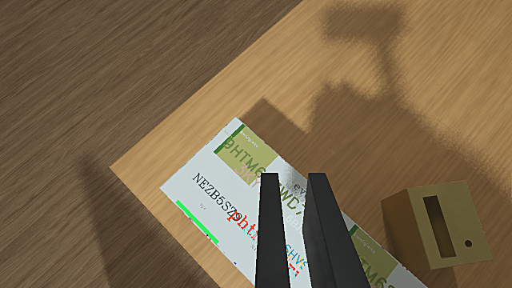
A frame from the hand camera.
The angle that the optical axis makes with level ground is 70 degrees.
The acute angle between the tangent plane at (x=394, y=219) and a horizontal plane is 90 degrees.
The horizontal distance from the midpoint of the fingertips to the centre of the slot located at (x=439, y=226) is 5.2 inches.
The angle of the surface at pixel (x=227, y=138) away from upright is 90 degrees.
